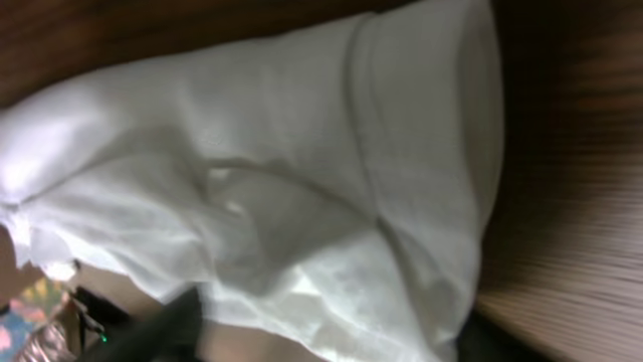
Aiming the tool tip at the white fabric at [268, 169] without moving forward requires 12 mm to the left and 39 mm up.
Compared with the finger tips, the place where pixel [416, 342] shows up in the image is lower.
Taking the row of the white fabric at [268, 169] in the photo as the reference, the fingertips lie below it.
